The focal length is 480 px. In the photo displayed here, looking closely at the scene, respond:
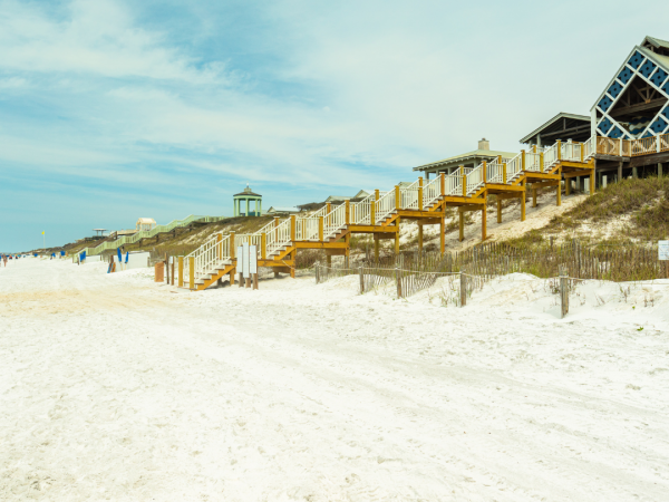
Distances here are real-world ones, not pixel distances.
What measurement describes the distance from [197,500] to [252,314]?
327 inches

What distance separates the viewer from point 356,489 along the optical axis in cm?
323

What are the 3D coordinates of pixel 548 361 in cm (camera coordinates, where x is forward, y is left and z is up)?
(626, -279, -145)

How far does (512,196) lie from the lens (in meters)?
22.5

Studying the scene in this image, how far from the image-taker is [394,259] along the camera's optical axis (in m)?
16.6

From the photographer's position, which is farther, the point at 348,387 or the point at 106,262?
the point at 106,262

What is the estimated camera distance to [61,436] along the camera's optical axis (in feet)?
13.9

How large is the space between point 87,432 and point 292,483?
7.07ft

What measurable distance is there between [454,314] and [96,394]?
263 inches

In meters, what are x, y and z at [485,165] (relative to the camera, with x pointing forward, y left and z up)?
(20.94, -6.59, 3.72)

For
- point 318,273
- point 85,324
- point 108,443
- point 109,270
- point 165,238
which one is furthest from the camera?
point 165,238

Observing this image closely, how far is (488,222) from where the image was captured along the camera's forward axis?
24688 mm

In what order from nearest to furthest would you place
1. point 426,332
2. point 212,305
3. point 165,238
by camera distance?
point 426,332 → point 212,305 → point 165,238

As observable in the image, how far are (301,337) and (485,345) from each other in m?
3.12

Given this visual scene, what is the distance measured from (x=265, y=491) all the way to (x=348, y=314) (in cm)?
754

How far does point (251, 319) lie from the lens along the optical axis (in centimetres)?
1059

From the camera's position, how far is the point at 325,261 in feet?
74.9

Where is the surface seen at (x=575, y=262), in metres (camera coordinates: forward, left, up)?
(10.09, -5.07, -0.25)

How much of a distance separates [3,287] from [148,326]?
628 inches

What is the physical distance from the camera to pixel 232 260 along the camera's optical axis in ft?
58.7

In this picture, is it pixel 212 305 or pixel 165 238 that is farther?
pixel 165 238

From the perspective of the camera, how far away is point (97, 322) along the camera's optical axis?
10594 millimetres

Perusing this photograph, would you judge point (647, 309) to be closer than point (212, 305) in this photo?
Yes
